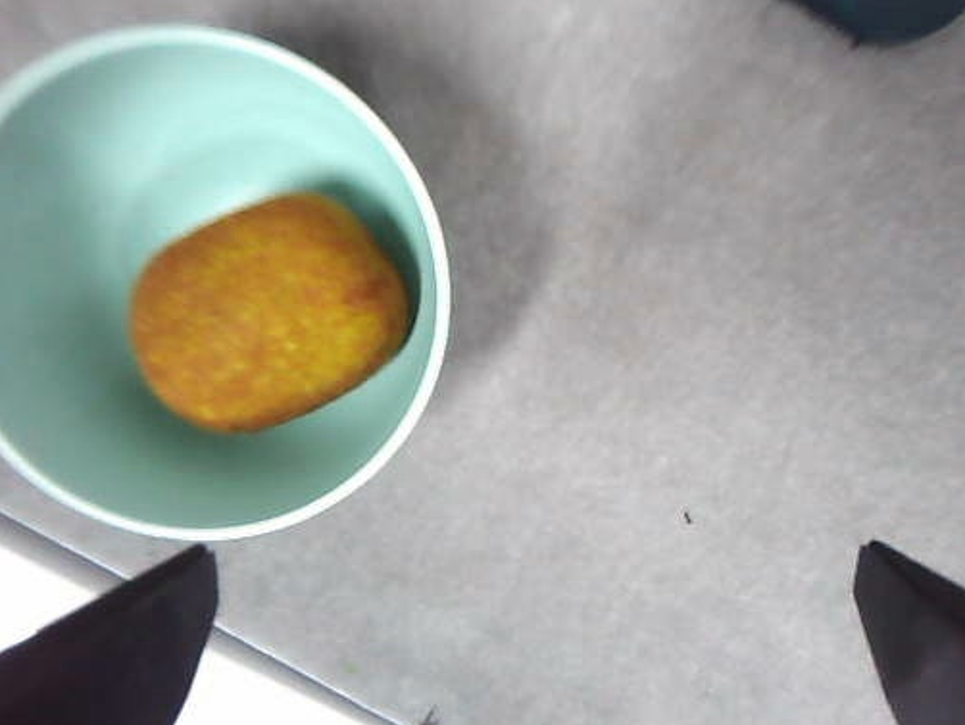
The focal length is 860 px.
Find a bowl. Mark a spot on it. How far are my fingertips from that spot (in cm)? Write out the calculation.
Where the fingertips would meet: pixel (543, 571), depth ≈ 12.3 cm
Bowl: pixel (22, 193), depth ≈ 21.8 cm
Ahead = object depth − fingertip depth = 21.8 − 12.3 = 9.5 cm
Right of the fingertips ≈ -13.0 cm
Down from the fingertips ≈ -7.2 cm
Distance = √(ahead² + right² + down²) = √(9.5² + (-13.0)² + (-7.2)²) = 17.6 cm
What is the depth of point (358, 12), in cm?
24.8
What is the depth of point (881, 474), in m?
0.272
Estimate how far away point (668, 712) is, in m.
0.284
